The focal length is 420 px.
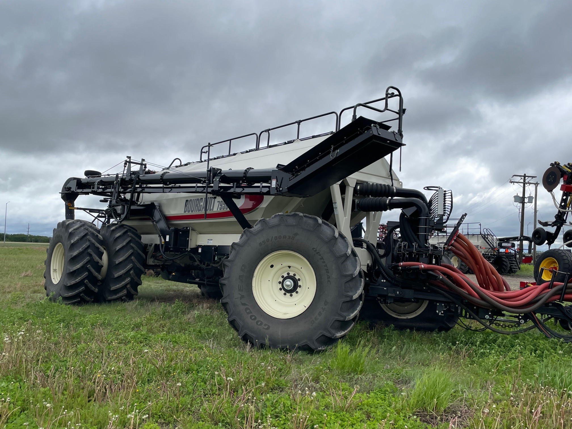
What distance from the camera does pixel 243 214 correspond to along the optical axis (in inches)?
267

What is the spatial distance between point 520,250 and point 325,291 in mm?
28078

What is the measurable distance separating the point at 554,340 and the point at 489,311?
0.72 metres

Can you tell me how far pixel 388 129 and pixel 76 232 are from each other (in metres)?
5.84

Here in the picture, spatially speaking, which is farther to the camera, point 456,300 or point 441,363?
point 456,300

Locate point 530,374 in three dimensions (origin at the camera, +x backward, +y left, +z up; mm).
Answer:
(-3930, -2279, -1498)

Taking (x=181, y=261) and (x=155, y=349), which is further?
(x=181, y=261)

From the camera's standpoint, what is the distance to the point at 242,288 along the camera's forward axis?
5.07 metres

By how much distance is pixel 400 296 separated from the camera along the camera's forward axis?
5254mm

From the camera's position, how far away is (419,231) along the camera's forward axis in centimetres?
550

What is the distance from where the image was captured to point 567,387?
3.48 meters

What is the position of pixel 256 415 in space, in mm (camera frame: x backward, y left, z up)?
(-2906, 203, -1388)

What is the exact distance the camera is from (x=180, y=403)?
302 cm

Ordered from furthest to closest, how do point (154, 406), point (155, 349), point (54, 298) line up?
1. point (54, 298)
2. point (155, 349)
3. point (154, 406)

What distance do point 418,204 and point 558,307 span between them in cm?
199

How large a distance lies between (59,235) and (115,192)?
138cm

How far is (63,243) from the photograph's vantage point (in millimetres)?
7789

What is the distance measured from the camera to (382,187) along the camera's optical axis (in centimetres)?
602

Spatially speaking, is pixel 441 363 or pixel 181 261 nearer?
pixel 441 363

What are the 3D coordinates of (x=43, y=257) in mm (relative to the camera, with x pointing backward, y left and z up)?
(-22062, 12720, -2267)

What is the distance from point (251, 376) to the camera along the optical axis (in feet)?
11.3

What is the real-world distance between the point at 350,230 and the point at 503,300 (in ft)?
7.01

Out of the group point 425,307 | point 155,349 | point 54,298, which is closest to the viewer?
point 155,349
